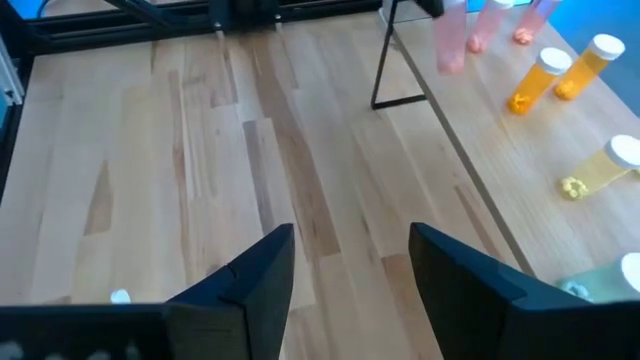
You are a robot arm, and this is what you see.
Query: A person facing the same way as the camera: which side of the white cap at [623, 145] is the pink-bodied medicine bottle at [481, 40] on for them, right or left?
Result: left
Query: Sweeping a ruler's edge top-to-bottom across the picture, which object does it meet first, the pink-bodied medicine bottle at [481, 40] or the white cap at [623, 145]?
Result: the pink-bodied medicine bottle
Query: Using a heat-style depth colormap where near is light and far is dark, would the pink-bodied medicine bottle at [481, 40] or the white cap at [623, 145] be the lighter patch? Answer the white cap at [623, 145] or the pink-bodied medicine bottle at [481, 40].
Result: the white cap
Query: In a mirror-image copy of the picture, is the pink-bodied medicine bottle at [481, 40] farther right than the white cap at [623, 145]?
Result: yes
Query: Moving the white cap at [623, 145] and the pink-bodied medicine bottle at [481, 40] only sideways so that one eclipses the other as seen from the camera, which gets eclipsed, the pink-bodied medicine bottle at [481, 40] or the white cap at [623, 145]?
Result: the pink-bodied medicine bottle
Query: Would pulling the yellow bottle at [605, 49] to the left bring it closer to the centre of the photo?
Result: yes
